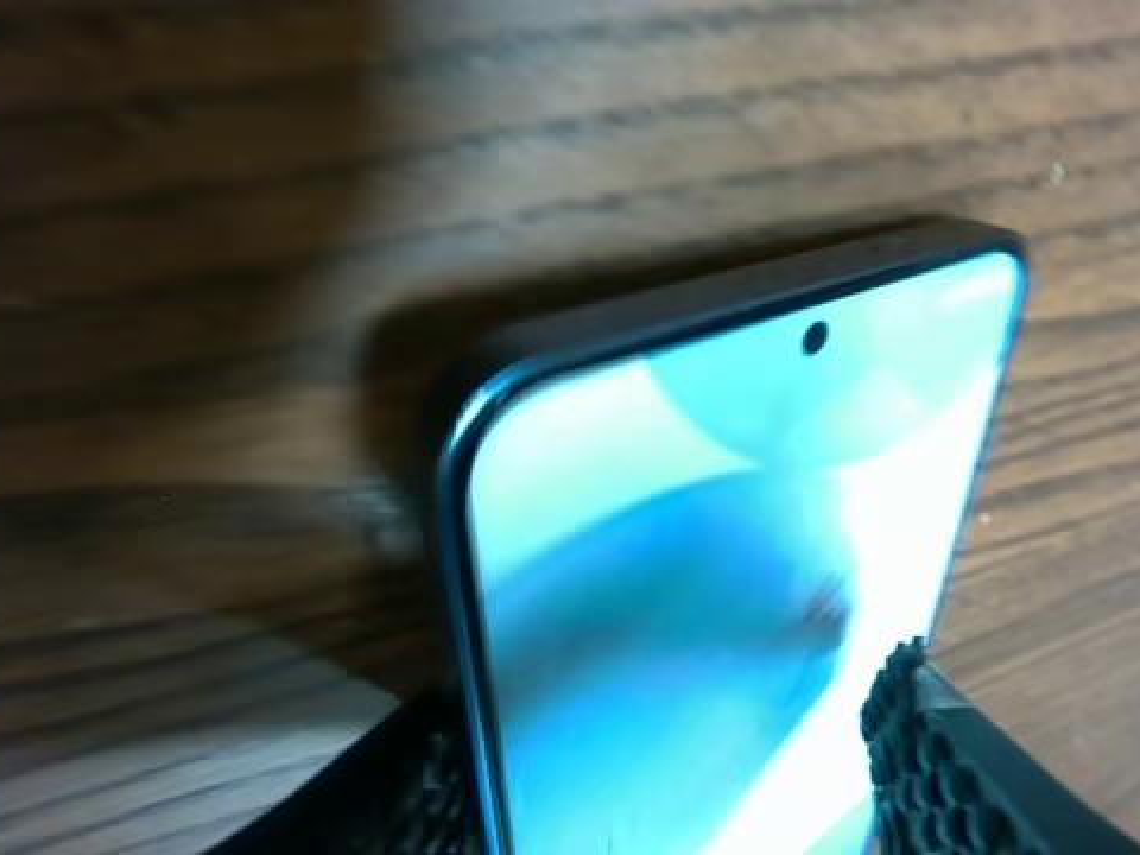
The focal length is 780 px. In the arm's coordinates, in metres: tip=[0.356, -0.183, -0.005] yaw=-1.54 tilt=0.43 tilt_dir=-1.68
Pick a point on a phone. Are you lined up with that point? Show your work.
Phone: at (711, 431)
Going straight down, the gripper lands at: (645, 701)
Error right in the picture ≈ 0.005 m
Error up in the picture ≈ 0.039 m
Picture right, in the arm's axes = (cos(yaw), sin(yaw)) = (cos(-1.54), sin(-1.54)) = (0.031, -1.000)
Picture up, in the arm's axes = (-sin(yaw), cos(yaw)) = (1.000, 0.031)
Move = error right * picture right + error up * picture up = 0.005 * (0.031, -1.000) + 0.039 * (1.000, 0.031) = (0.039, -0.004) m
Target = tip + move = (0.356, -0.183) + (0.039, -0.004) = (0.395, -0.187) m
Length of the move = sqrt(0.039^2 + (-0.004)^2) = 0.039 m
Lined up (within 0.02 m)? 0.039 >= 0.02, so no
